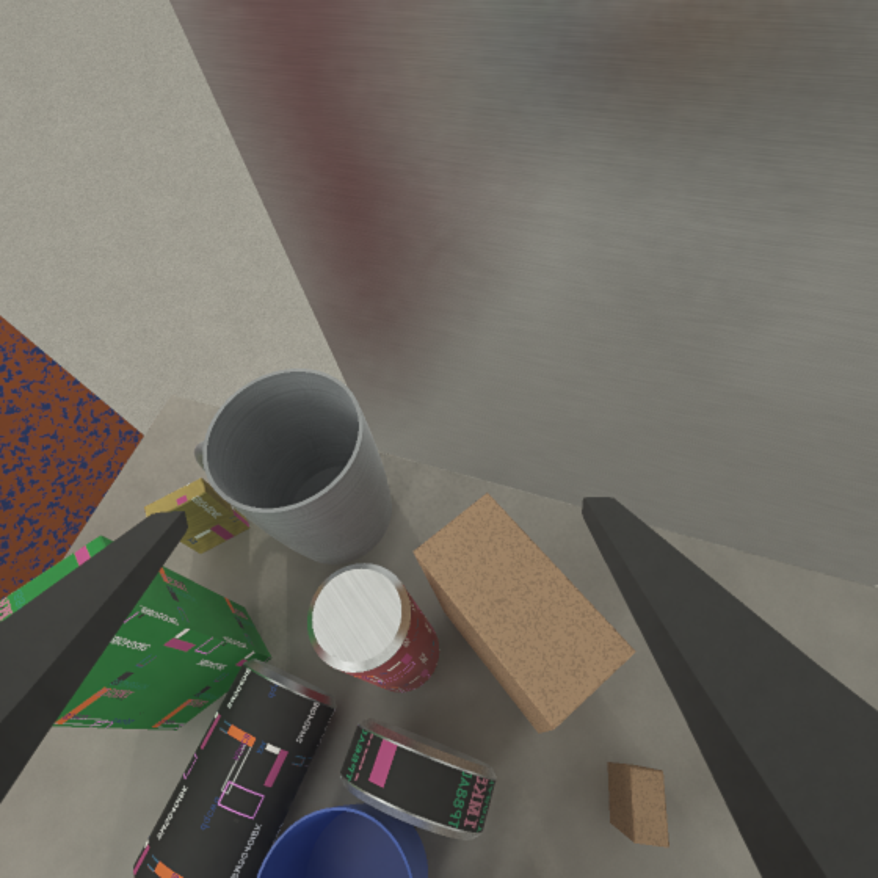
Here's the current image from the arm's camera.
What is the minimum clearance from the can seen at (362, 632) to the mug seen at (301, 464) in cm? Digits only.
4

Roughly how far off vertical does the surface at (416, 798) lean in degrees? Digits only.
80

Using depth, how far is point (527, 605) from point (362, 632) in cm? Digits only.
8

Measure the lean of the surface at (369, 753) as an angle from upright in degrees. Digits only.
55

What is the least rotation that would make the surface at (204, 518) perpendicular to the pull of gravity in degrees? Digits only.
90

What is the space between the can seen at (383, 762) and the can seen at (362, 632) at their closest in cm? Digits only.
2

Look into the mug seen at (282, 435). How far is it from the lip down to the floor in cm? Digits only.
13

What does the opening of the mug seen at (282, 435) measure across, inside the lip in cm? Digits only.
9

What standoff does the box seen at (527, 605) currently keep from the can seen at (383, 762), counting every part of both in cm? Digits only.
3

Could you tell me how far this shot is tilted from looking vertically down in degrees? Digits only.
29

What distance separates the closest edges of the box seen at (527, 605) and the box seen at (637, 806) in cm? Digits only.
4

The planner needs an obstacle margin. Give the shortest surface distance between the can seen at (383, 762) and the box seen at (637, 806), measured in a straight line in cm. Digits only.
7

